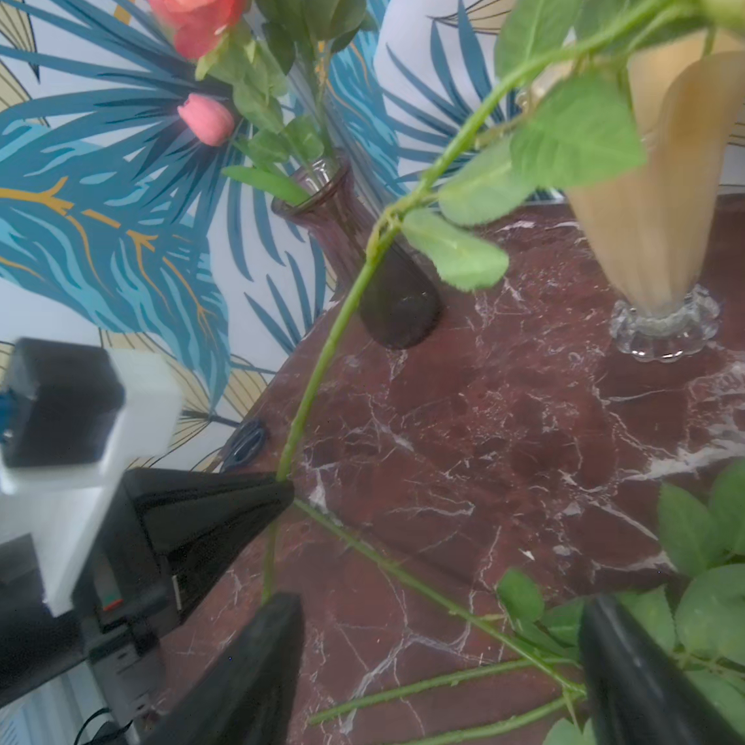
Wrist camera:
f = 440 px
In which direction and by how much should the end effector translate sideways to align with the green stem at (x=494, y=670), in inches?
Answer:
1.6 inches to the right.
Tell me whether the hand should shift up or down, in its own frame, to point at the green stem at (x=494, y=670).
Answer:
Down.
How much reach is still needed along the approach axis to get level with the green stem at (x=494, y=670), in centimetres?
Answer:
13.1 centimetres.
